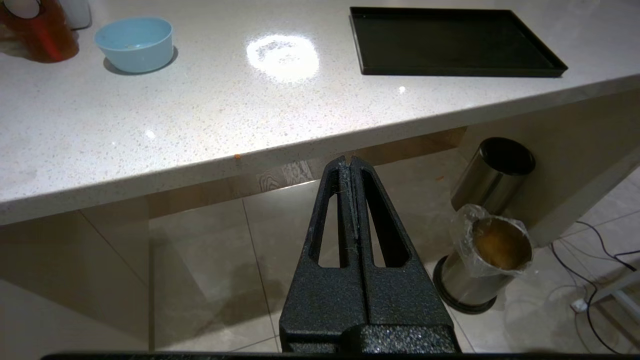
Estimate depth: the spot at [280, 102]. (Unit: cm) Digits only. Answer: 49.4
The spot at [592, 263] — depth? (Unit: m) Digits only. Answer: 1.314
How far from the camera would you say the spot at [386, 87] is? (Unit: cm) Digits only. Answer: 53.1
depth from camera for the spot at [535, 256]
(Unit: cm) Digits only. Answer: 132.6
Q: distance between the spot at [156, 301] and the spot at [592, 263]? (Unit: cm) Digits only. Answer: 169.6
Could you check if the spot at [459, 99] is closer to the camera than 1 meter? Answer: yes
